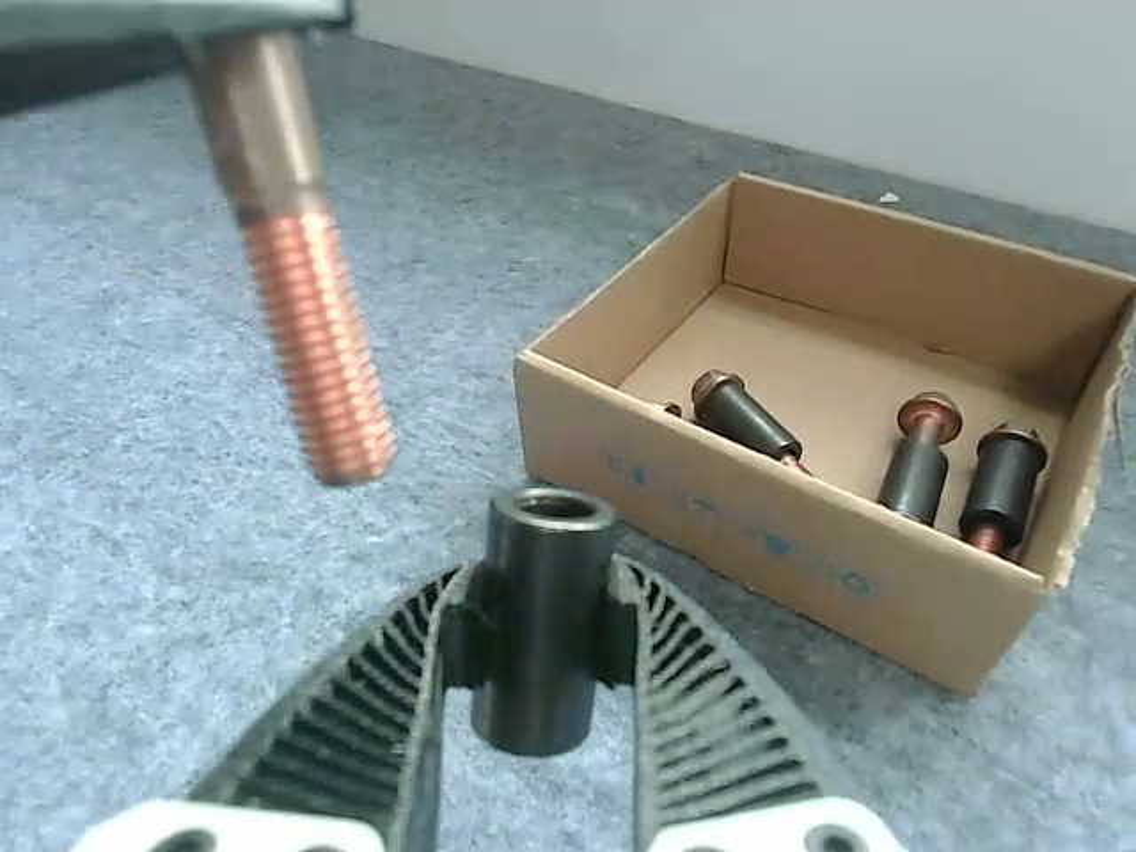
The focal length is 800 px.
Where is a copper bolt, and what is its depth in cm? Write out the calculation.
Location: (251, 89)
Edges: (237, 37), (349, 483)
Apparent size = √((349 − 237)² + (483 − 37)²) = 460 px
Physical size ≈ 4.3 cm
Distance from the camera = focal length × physical size / apparent size = 800 × 4.3 / 460 = 7.5 cm
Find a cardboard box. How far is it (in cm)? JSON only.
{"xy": [845, 309], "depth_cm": 33.6}
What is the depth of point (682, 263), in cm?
31.9
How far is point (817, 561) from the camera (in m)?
0.215
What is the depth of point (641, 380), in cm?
31.3
